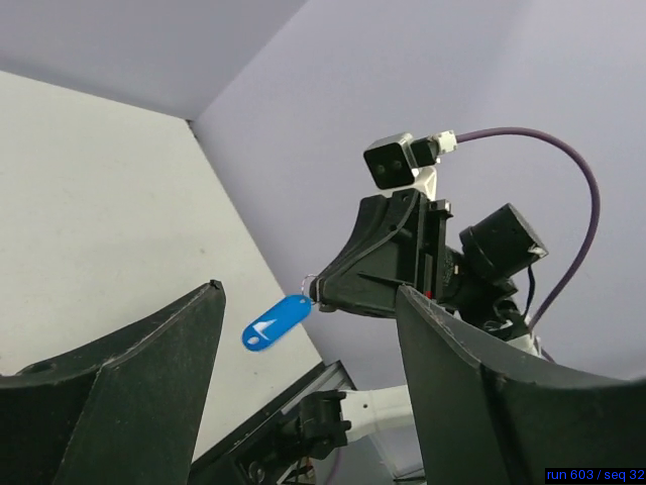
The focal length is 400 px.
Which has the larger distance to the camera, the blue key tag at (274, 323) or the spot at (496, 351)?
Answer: blue key tag at (274, 323)
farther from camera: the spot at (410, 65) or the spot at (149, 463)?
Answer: spot at (410, 65)
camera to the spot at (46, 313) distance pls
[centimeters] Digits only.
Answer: 49.7
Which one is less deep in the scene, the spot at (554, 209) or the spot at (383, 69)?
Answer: spot at (554, 209)
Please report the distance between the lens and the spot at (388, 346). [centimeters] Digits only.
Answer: 89.6
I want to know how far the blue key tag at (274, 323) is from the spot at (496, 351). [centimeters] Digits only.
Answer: 16.0
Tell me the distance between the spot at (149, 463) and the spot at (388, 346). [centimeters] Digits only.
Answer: 84.8
